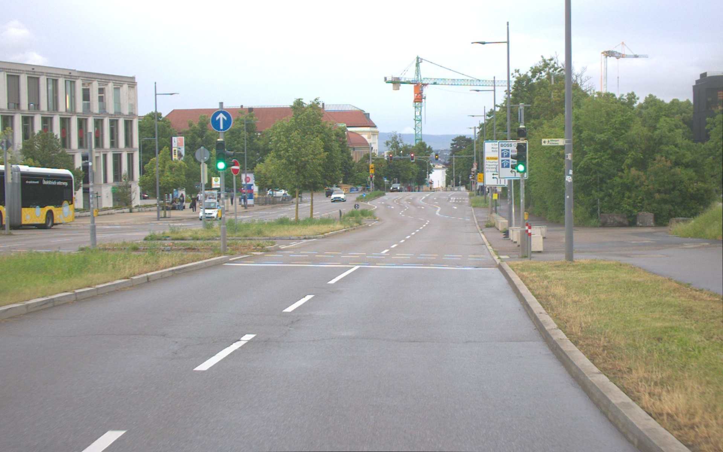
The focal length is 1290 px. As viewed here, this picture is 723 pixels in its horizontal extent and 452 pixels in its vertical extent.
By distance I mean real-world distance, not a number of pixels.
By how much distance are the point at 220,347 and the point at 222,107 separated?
22.7m

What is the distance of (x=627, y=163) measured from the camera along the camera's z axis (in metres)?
67.6

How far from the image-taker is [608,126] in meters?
69.9

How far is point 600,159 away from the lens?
6844 cm

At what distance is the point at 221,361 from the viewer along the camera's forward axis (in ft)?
38.9

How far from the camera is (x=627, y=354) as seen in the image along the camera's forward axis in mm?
11914

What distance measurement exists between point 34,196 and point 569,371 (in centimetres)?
5987

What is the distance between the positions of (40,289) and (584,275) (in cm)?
1005

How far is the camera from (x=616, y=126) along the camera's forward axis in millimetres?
69292

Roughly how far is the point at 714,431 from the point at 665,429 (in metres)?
0.30

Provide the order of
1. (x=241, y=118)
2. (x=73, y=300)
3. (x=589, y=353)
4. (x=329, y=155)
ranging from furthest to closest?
(x=329, y=155), (x=241, y=118), (x=73, y=300), (x=589, y=353)

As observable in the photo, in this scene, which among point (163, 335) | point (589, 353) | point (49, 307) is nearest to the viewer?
point (589, 353)

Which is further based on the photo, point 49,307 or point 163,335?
point 49,307

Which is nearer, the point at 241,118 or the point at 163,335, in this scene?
the point at 163,335

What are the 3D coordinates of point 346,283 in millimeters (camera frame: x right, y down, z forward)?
(-226, 1076, 22519)

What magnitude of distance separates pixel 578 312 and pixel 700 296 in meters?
2.53

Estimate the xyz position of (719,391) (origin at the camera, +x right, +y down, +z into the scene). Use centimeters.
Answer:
(264, 124, 944)

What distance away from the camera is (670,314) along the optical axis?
15234 millimetres

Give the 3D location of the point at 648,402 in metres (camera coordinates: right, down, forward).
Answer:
(2.05, 1.28, 9.16)

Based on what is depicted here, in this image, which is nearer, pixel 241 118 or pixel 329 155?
pixel 241 118

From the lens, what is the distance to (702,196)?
67.0 metres

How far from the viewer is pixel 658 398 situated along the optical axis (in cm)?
929

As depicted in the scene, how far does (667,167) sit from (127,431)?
61.0 m
